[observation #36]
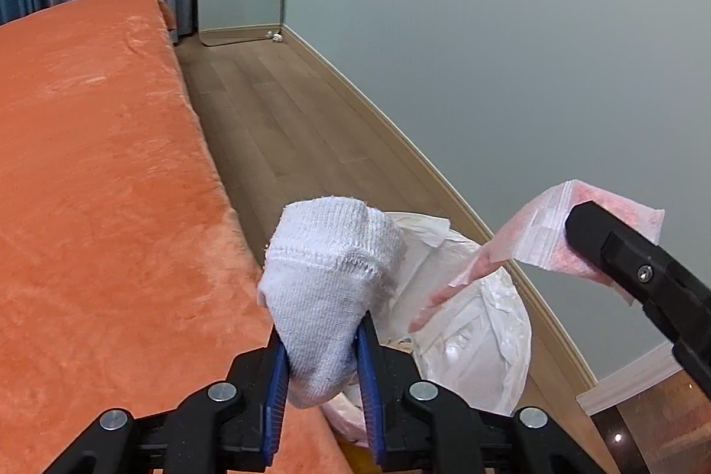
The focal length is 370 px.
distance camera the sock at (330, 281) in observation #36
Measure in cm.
10.2
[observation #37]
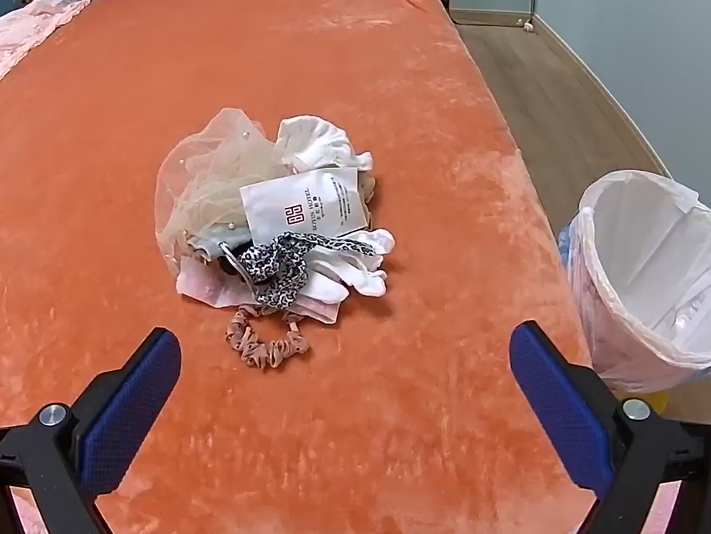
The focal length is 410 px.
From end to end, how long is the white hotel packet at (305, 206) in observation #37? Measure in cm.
10.8
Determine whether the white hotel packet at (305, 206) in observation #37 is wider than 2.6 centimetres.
Yes
